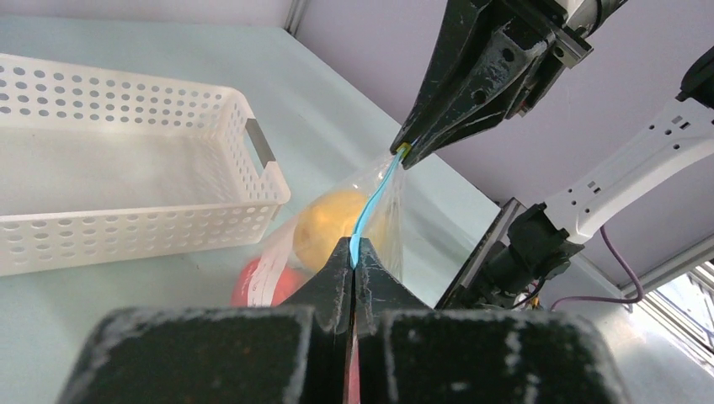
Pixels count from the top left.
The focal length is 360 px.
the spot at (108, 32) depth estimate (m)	0.585
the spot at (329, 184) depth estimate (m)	0.570
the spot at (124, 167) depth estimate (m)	0.416
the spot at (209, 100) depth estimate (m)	0.474
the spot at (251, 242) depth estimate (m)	0.422
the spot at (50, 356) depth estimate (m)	0.271
